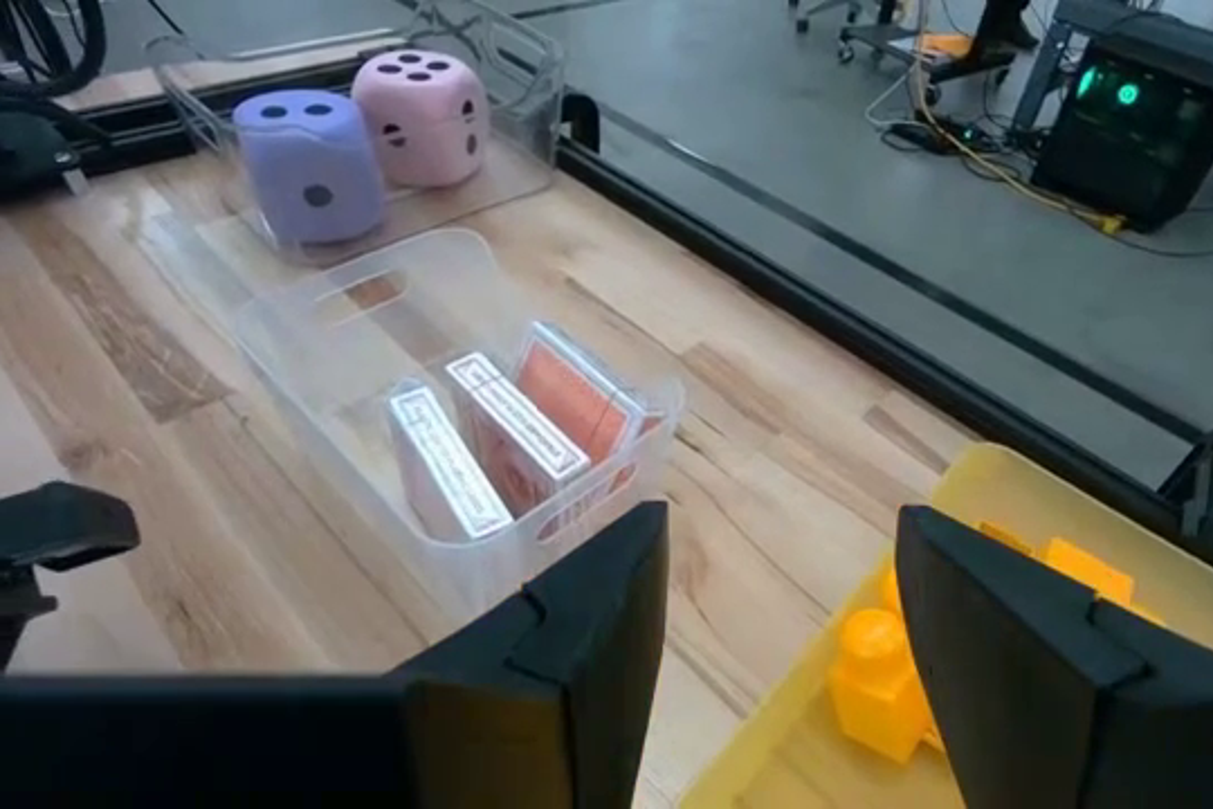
I want to know how far the yellow bin seen at [789, 765] is from the purple die seen at [308, 158]. 47.2 cm
I'm curious how wide the purple die seen at [308, 158] is. 8.1 cm
Which one is more in the foreground, the purple die seen at [308, 158] or the yellow bin? the yellow bin
